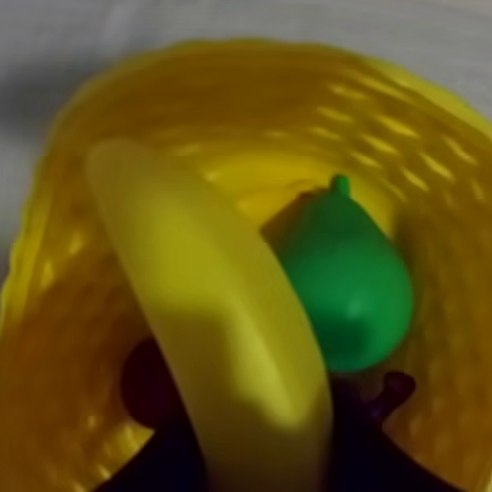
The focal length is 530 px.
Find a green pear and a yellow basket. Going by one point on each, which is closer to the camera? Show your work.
Green pear: at (346, 281), depth ≈ 19.7 cm
Yellow basket: at (476, 160), depth ≈ 16.7 cm
Comparison: 16.7 < 19.7
Closer: yellow basket
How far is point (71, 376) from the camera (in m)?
0.197
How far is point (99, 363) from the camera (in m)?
0.212
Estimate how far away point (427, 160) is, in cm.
18.5
